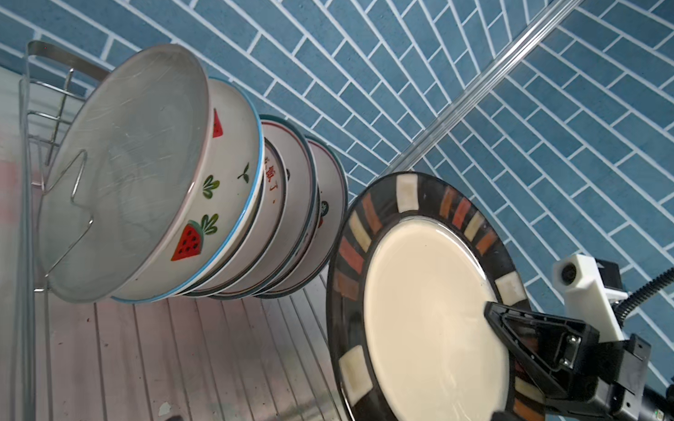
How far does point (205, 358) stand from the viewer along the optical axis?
0.32 meters

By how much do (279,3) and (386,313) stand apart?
47.3 cm

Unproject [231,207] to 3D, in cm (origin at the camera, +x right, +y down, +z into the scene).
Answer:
(-8.9, -0.1, 26.0)

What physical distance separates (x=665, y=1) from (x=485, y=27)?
30.0cm

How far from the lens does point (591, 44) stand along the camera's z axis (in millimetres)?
670

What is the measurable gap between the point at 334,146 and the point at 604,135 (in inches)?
21.25

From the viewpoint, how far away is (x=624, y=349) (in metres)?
0.21

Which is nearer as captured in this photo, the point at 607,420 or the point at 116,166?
the point at 607,420

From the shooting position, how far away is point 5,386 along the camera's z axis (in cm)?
20.2

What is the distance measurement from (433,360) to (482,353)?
0.176ft

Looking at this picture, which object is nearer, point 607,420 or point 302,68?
point 607,420

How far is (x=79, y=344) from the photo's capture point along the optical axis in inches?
9.80

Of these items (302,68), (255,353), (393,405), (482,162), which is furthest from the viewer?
(482,162)

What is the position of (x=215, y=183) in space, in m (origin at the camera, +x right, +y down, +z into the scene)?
(-0.108, -0.020, 0.278)

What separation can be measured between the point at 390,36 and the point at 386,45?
0.048ft

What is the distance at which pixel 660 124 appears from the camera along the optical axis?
571 millimetres

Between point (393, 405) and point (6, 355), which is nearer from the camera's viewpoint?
point (393, 405)

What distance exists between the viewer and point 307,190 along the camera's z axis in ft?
1.04

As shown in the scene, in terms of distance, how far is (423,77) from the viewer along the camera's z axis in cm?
70.9

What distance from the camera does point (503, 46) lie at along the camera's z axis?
74.8cm

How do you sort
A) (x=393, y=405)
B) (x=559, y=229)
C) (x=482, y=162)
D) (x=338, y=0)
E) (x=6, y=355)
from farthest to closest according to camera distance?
(x=482, y=162) > (x=559, y=229) > (x=338, y=0) > (x=6, y=355) > (x=393, y=405)

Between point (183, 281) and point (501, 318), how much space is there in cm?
25.8

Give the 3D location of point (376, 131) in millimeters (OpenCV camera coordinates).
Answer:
(94, -170, 764)
